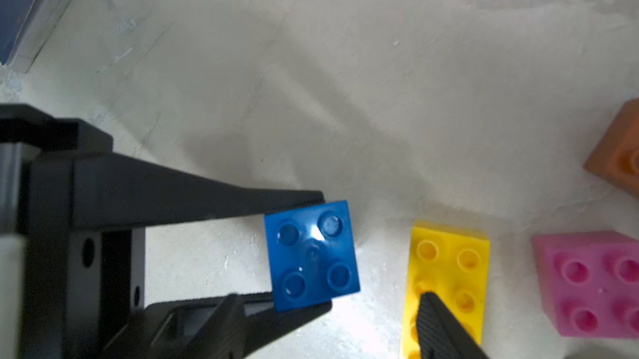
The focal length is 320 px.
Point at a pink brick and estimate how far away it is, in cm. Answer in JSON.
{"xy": [595, 278], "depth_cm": 11.8}
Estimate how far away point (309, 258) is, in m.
0.12
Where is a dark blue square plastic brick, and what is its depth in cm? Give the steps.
Position in the image: (309, 233)
Endpoints: (269, 262), (354, 249)
Span in pixels = √((354 − 269)² + (262 − 249)²) = 86 px
Actual span ≈ 3.1 cm
Depth = focal length × actual span ÷ span in pixels = 320 × 3.1 ÷ 86 = 11.5 cm
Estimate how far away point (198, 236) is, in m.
0.20
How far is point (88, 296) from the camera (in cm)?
9.2
